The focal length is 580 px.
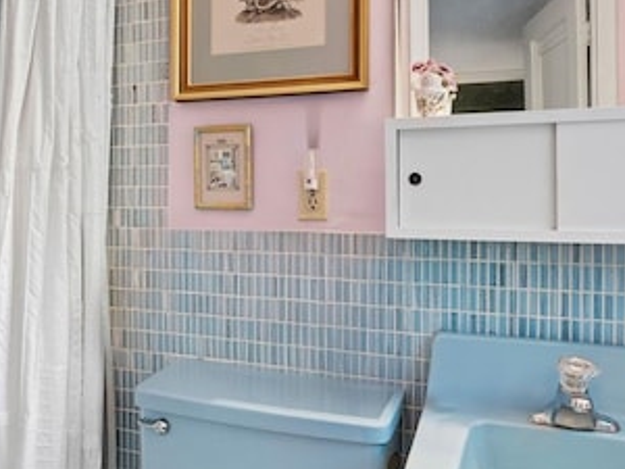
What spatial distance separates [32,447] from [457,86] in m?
1.22

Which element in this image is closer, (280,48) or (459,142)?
(459,142)

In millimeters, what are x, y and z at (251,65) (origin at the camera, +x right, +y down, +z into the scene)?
(-157, -421, 1437)

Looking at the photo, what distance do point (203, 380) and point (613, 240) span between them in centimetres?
90

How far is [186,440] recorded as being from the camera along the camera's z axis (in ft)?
4.06

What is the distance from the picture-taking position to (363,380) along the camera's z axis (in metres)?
1.39

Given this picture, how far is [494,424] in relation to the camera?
120cm

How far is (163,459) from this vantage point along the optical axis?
1.26 m

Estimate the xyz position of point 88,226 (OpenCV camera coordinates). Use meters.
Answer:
(-0.57, -0.02, 1.43)

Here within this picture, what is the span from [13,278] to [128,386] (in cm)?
45

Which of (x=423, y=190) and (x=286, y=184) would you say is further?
(x=286, y=184)

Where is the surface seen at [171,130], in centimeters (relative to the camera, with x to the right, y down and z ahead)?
(-38, -28, 152)

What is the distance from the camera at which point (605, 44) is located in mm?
1195

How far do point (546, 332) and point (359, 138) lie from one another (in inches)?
23.0

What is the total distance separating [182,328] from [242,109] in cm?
59

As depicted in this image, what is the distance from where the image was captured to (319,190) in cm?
140

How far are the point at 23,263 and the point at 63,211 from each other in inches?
5.9

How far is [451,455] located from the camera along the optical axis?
1061 millimetres

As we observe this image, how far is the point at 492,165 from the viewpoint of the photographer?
1.17 meters

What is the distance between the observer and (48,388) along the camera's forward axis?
130cm

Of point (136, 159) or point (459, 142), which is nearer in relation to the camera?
point (459, 142)
